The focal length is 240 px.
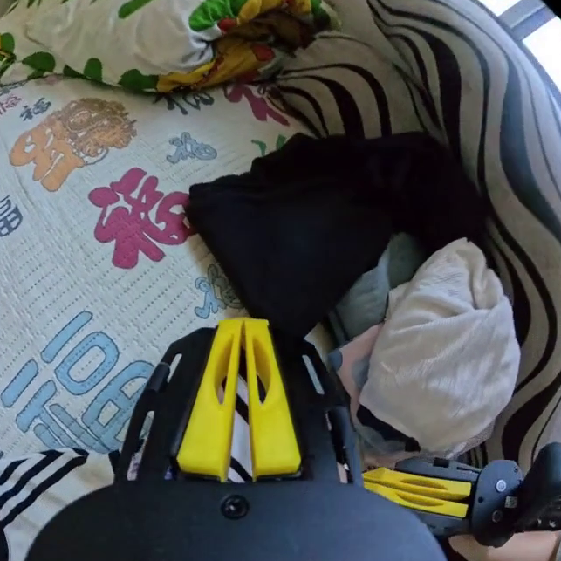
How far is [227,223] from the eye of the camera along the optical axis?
0.716 ft

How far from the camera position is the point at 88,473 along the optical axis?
111 millimetres

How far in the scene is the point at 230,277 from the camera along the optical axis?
21.4 centimetres

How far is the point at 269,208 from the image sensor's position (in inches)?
9.18

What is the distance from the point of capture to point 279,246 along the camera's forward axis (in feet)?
0.74

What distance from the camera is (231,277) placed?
0.704ft

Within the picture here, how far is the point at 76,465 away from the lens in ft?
0.36

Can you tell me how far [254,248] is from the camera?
22.0 centimetres
